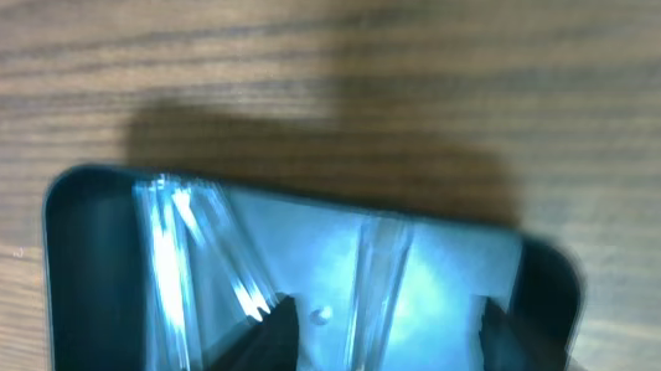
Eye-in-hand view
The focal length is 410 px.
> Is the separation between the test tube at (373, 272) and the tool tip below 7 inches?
Yes
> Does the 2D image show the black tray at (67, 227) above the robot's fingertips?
Yes.
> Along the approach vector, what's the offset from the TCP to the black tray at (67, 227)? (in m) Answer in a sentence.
For the fingertips to be even with the black tray at (67, 227), the arm must advance 0.043 meters.
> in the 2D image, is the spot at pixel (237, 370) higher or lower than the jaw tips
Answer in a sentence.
In the 2D image, the spot at pixel (237, 370) appears lower than the jaw tips.
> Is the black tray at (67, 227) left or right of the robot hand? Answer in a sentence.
To line up with the black tray at (67, 227), the gripper must shift left.
